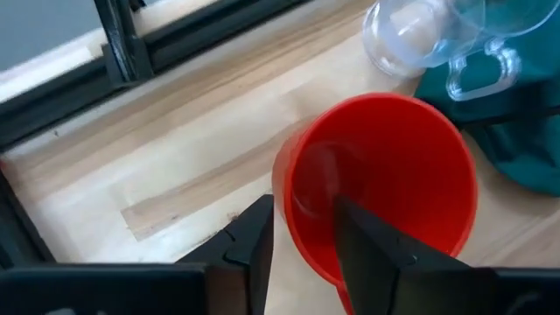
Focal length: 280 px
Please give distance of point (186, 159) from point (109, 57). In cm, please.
The straight-line distance between point (186, 159) and point (109, 57) is 7.1 centimetres.
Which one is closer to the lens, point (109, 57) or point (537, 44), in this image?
Of the two, point (109, 57) and point (537, 44), the one nearest the camera is point (109, 57).
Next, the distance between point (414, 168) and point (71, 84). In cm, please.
A straight line from point (414, 168) to point (71, 84) would be 19.0 centimetres long.
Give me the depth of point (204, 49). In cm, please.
Measured from the camera, point (204, 49) is 17.2 centimetres away.
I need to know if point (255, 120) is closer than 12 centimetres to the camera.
no
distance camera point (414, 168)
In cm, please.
The estimated depth of point (414, 168) from the camera is 13.7 centimetres.
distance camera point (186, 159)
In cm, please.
The distance from the camera to point (186, 159) is 17.8 centimetres.
